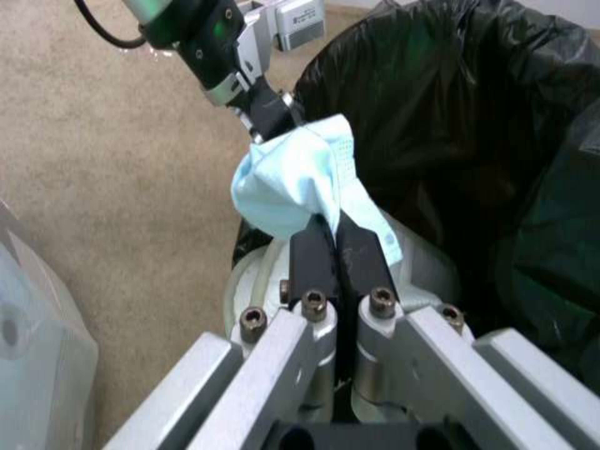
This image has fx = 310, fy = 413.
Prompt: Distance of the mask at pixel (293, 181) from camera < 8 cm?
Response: no

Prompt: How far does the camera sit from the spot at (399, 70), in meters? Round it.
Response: 0.22

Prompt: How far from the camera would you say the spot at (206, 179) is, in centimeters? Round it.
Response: 53

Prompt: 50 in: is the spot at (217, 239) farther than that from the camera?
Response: no

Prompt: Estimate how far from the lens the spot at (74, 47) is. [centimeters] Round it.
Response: 65

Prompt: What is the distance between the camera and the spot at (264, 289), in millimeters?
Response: 206

